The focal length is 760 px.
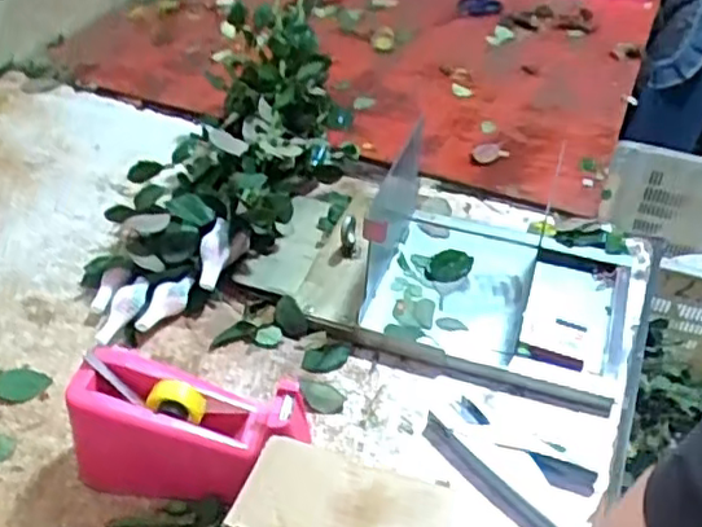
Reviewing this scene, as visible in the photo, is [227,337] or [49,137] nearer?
[227,337]

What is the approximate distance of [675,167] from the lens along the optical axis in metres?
2.10

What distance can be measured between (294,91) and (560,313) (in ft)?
1.52

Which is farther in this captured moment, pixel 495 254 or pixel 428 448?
pixel 495 254

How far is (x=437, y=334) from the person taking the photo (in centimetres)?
78.3

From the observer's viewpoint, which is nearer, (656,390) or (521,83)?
(521,83)

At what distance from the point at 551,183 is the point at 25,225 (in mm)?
730

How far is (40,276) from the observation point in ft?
2.83

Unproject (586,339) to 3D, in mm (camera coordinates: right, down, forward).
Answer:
(255, 83, 817)

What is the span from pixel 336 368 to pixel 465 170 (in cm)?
46.7

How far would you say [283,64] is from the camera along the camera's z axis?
105.2 centimetres

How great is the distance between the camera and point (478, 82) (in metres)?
1.30

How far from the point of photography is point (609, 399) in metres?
0.74

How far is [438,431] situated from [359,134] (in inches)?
22.14

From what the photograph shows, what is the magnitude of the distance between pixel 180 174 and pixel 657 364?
121.0 centimetres

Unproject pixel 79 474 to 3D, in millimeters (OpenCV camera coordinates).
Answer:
(-240, 187, 673)

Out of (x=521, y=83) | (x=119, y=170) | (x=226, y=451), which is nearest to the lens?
(x=226, y=451)

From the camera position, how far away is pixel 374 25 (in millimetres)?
1290

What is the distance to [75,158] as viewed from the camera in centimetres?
102.0

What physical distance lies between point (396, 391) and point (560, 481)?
0.17m

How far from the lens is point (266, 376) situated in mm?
766

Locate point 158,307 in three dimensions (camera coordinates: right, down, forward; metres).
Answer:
(-0.198, 0.045, 0.786)

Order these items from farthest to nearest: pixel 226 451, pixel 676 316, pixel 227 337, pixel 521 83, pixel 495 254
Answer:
pixel 676 316, pixel 521 83, pixel 495 254, pixel 227 337, pixel 226 451
